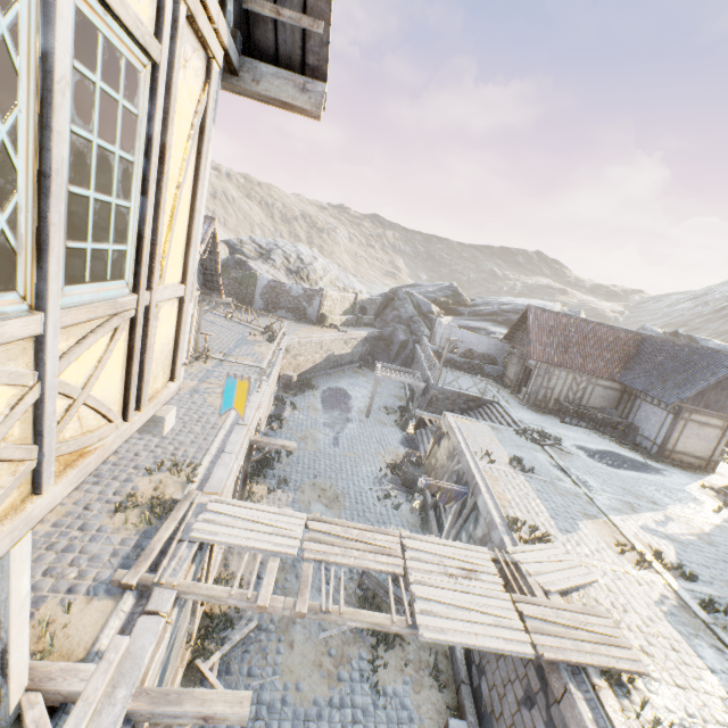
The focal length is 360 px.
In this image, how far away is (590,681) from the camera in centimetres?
597

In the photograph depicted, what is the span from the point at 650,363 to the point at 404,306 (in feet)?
71.4

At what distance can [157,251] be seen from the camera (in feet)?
8.43

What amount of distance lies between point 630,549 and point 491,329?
1127 inches

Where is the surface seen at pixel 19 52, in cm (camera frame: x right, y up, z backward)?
(-121, 110, -128)

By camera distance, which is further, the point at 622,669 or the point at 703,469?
the point at 703,469

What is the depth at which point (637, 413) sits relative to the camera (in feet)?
68.4

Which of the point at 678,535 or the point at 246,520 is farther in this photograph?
the point at 678,535

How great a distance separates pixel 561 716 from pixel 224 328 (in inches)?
886

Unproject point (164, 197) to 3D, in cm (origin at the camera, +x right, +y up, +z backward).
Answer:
(-137, 114, -250)

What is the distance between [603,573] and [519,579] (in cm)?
288

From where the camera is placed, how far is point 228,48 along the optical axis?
295 centimetres

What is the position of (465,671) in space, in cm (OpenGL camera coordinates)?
(245, -740, -876)

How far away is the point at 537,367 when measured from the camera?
22625mm

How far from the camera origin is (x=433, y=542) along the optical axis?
319 inches

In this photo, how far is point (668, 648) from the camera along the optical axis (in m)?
7.18

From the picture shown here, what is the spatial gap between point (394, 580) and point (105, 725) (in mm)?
7458

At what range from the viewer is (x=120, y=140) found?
1958mm

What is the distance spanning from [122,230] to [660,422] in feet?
80.0

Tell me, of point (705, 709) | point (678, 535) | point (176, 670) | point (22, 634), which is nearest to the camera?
point (22, 634)

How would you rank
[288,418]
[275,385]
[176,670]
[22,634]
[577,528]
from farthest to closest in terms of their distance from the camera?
[275,385] → [288,418] → [577,528] → [176,670] → [22,634]

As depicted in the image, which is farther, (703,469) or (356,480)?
(703,469)

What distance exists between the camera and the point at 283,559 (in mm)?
11117
